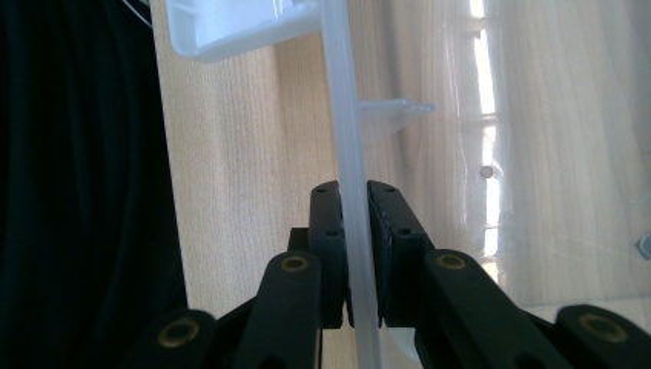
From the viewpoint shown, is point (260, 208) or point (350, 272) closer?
point (350, 272)

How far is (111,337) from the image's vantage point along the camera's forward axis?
18.4cm

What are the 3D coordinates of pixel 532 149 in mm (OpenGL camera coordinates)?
(104, 18, -166)

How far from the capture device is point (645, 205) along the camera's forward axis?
167 millimetres

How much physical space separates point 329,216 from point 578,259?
0.159 m

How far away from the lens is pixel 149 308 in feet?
0.652

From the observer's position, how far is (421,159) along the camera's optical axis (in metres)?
0.167

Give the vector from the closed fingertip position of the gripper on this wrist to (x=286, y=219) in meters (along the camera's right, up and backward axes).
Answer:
(-0.028, -0.009, -0.056)

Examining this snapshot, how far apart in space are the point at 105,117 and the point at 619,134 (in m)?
0.263

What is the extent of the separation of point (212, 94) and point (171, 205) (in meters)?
0.071

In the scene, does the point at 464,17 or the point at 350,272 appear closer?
the point at 350,272

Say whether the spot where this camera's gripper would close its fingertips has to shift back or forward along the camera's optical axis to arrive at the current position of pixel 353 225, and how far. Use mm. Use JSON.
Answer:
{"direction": "back", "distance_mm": 44}

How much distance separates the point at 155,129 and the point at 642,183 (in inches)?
10.11

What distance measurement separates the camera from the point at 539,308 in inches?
6.70

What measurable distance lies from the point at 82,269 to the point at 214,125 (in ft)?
0.326

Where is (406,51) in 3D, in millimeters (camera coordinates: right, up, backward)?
(40, 66, -164)

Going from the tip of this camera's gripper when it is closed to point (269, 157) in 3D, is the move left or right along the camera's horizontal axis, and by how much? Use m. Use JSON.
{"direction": "left", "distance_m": 0.037}

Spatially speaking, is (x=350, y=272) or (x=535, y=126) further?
(x=535, y=126)

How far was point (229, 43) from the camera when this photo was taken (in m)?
0.093

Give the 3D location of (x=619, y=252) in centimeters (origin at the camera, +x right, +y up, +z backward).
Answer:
(15.0, -3.4, -16.8)

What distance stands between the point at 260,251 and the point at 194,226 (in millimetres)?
36

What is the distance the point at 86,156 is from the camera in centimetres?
16.7

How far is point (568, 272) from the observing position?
0.169 m

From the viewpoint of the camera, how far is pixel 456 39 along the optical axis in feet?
0.536

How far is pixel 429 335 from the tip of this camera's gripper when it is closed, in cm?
5.4
